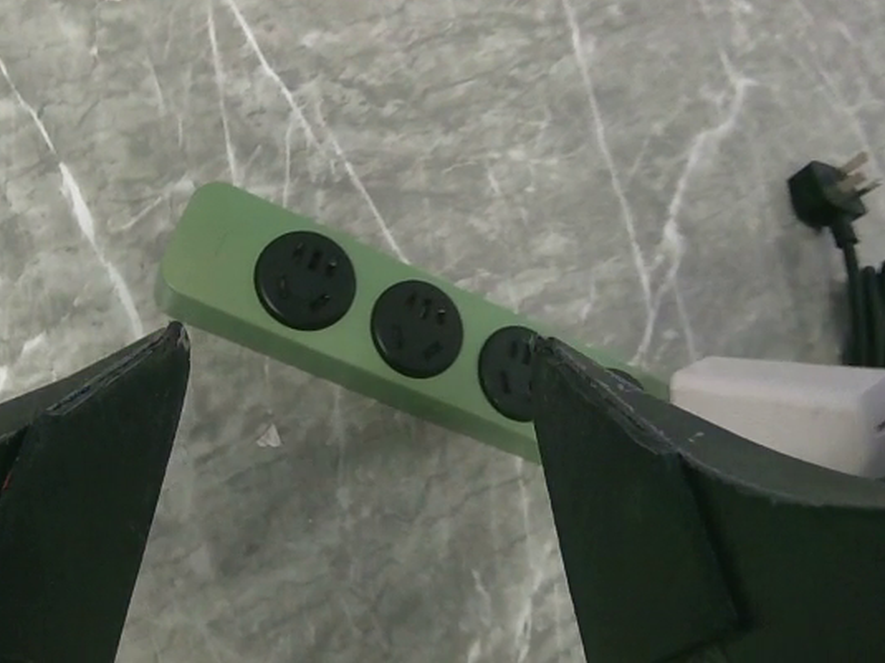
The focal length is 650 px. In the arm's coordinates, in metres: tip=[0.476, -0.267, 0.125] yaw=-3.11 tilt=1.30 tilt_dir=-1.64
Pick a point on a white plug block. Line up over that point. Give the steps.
White plug block: pixel (832, 415)
Where the gripper would land: (269, 421)
Error right in the image ≈ 0.130 m
Error up in the image ≈ -0.009 m
Image right, in the arm's axes = (cos(yaw), sin(yaw)) = (cos(-3.11), sin(-3.11)) = (-1.000, -0.032)
Image up, in the arm's axes = (-sin(yaw), cos(yaw)) = (0.032, -1.000)
Move = error right × image right + error up × image up = 0.130 × (-1.000, -0.032) + (-0.009) × (0.032, -1.000) = (-0.130, 0.005) m
Goal = tip + move = (0.476, -0.267) + (-0.130, 0.005) = (0.346, -0.262) m
Length of the move = √((-0.130)² + 0.005²) = 0.130 m
Lined up before the move (within 0.02 m)? 0.130 ≥ 0.02, so no
